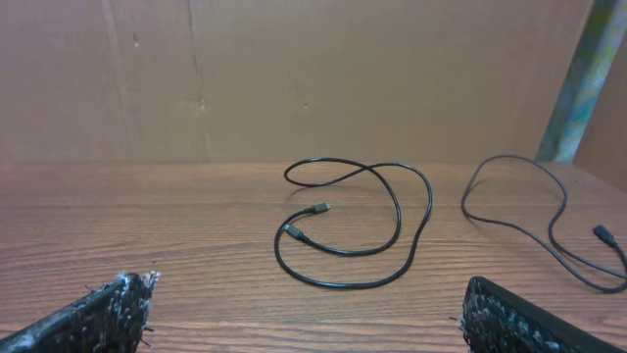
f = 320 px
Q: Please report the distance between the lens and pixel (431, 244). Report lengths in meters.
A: About 0.408 m
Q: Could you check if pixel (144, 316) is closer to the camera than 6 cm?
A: No
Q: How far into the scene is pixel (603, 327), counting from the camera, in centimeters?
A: About 29.8 cm
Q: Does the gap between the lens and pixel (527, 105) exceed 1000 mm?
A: No
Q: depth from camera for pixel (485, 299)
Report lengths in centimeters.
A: About 8.4 cm
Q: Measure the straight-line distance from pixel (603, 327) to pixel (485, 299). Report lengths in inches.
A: About 13.1 in
